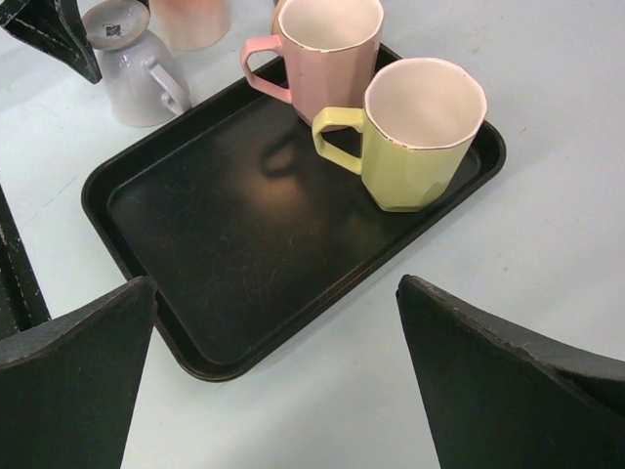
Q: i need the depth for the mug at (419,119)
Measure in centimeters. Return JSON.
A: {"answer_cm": 32.2}
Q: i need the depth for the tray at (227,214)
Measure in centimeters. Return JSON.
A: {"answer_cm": 39.1}
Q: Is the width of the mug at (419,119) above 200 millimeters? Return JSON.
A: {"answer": false}
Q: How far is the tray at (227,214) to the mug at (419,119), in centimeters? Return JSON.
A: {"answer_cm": 18.4}
